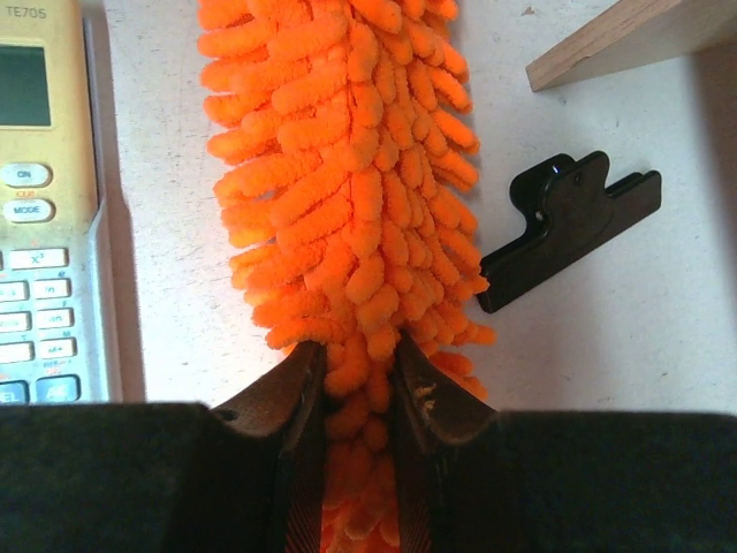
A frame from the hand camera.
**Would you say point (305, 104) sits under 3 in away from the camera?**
No.

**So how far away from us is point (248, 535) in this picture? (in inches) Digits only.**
2.3

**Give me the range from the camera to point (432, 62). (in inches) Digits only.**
5.5

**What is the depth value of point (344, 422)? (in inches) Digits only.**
4.3

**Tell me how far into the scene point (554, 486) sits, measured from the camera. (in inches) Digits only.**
1.2

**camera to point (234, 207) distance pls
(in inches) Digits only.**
5.0

